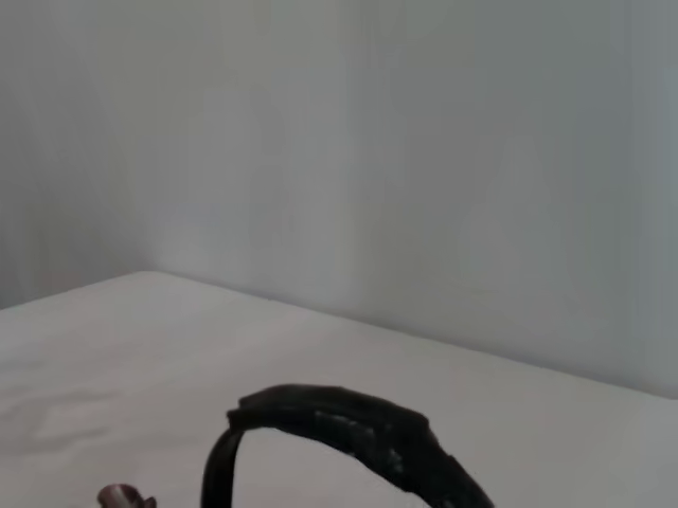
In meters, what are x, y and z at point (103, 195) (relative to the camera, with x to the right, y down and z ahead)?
(-0.365, -0.091, 0.971)

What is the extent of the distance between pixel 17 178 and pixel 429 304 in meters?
0.894

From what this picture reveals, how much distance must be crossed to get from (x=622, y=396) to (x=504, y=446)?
11.1 cm

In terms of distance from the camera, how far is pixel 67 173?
1.029 meters

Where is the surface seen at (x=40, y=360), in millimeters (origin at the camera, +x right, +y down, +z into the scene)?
(-296, 102, 628)

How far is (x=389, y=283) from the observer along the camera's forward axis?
63.7 centimetres

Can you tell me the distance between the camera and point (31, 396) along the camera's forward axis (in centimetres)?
55.1

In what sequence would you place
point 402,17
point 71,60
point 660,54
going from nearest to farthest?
point 660,54, point 402,17, point 71,60

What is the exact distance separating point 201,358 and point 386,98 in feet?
0.961

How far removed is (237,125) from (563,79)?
37.4 centimetres

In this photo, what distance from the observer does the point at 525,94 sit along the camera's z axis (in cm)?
48.9

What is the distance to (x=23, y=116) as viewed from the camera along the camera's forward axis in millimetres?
1069

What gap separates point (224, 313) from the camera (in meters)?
0.717

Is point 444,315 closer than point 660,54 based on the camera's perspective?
No

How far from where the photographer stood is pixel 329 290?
696mm

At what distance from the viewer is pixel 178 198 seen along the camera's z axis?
83.9 cm

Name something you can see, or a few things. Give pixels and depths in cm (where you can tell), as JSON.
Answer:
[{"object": "pale wall", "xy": [424, 159], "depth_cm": 56.8}, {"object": "handle", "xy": [360, 434]}]

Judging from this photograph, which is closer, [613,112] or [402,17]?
[613,112]
